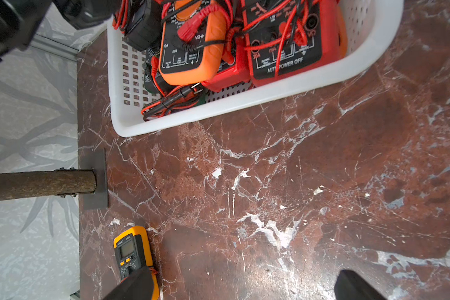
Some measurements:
Hey, is the dark multimeter within 39 in of your fingertips right now?
Yes.
How do I reposition the tool tip sideways and up or down so it's aimed at the basket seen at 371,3? A rough figure will do.
3 in to the right, then 5 in up.
What's the forward offset of the basket from the fingertips along the tool axis? A rough figure will do.
4 in.
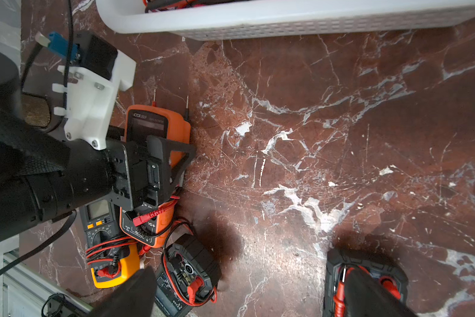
Hey, is the multimeter seen at 112,255 within 5 in of your fingertips right now?
No.
